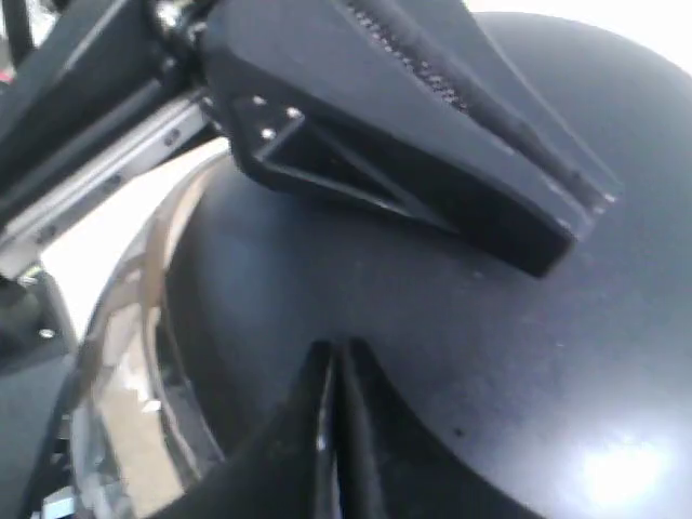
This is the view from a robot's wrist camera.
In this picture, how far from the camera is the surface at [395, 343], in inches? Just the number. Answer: 4.5
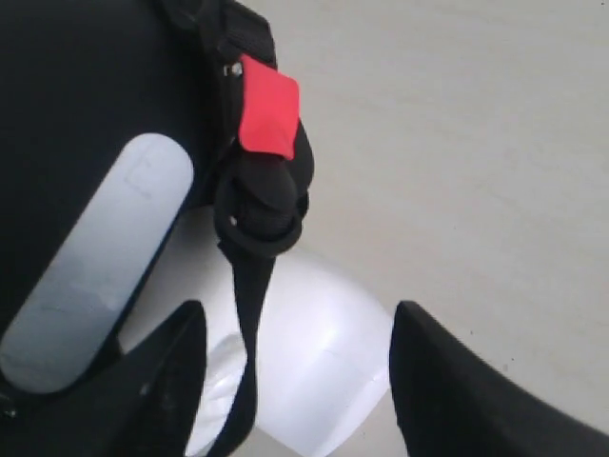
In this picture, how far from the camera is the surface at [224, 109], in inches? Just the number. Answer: 5.2
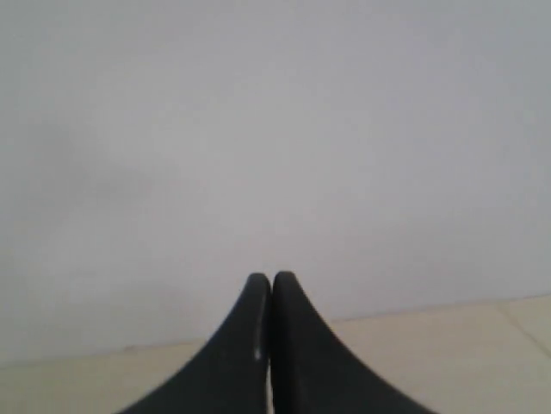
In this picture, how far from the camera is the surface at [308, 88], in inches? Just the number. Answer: 21.1
